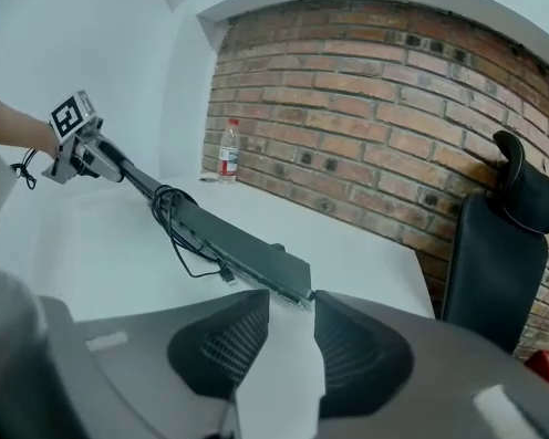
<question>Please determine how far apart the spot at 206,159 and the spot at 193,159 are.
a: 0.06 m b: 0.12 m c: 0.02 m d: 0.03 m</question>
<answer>a</answer>
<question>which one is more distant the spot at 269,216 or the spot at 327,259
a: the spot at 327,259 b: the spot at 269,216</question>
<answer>b</answer>
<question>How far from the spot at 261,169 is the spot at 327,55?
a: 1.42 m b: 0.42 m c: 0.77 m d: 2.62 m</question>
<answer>b</answer>
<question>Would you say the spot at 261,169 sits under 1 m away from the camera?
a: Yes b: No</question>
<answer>a</answer>
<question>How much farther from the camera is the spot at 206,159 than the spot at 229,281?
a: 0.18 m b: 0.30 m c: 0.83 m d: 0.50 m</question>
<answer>d</answer>
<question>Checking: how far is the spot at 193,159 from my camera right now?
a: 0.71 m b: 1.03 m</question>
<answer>a</answer>
